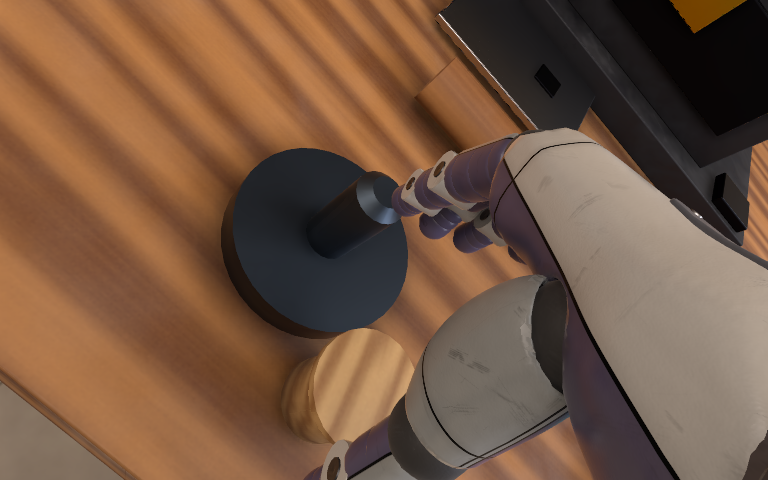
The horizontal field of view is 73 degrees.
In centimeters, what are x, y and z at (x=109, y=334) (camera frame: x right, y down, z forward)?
(-12.4, 4.3, 23.4)

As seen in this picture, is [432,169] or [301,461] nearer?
[432,169]

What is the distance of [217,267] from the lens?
0.893ft

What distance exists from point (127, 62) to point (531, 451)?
1.132 ft

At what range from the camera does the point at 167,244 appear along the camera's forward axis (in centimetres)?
26.2

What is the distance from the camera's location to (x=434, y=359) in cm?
10.9

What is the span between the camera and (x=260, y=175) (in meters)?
0.282

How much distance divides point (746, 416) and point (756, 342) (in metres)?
0.010

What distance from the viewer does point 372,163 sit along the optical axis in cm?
35.7

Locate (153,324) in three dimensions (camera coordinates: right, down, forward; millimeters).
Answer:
(-109, 40, 246)

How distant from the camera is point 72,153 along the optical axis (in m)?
0.252

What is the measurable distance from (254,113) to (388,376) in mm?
180

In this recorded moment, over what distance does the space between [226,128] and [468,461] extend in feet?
0.813

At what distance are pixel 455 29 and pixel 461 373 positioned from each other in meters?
0.401

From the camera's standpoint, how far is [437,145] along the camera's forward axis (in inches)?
15.77

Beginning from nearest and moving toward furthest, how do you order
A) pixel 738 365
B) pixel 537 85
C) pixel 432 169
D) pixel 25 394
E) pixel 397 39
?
pixel 738 365 → pixel 432 169 → pixel 25 394 → pixel 397 39 → pixel 537 85

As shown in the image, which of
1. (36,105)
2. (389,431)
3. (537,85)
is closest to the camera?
(389,431)

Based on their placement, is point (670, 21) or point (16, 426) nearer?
point (670, 21)

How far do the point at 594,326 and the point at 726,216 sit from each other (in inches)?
23.25

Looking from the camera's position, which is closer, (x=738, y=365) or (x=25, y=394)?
(x=738, y=365)

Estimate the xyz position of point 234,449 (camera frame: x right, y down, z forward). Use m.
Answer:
(-0.071, 0.100, 0.247)

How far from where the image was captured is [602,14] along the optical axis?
20.65 inches

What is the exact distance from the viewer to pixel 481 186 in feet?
0.514
